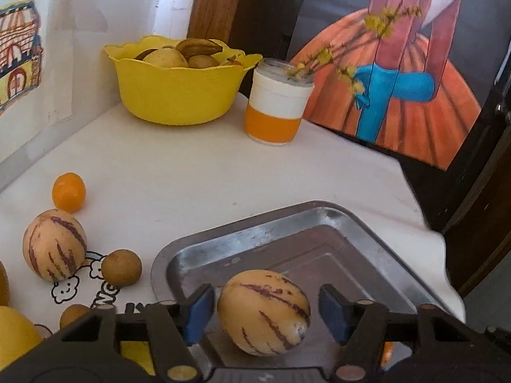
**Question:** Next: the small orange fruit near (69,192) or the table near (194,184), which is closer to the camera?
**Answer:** the small orange fruit

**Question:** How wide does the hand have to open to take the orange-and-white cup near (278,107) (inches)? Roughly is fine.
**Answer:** 3 in

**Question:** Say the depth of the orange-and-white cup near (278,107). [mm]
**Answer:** 346 mm

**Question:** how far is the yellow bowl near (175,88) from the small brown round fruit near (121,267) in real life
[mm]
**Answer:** 219 mm

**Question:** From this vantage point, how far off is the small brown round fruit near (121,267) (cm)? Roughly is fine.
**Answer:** 17 cm

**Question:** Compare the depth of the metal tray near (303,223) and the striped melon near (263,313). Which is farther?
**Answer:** the metal tray

